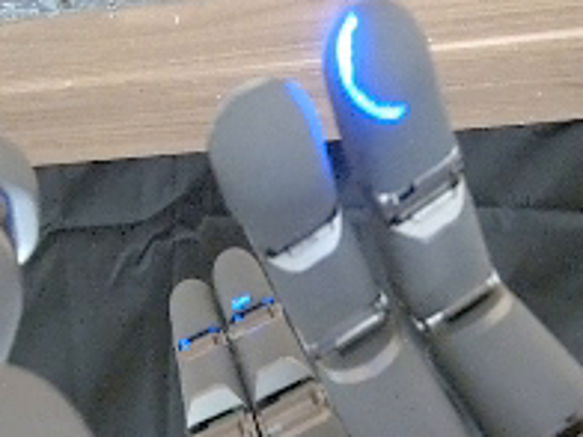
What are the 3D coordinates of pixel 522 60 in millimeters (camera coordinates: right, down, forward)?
(139, -84, 437)

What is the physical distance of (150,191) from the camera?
611 mm

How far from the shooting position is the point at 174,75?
42.2 centimetres

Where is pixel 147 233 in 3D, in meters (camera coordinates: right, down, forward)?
(-0.134, 0.015, 0.609)

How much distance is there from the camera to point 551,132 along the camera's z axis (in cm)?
60.2

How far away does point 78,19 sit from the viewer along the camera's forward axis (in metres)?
0.347

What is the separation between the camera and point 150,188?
611 millimetres

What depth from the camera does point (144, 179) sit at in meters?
0.613

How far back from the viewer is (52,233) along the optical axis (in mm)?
616

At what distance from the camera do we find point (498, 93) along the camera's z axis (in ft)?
1.618

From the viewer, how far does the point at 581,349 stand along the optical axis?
56.9 centimetres
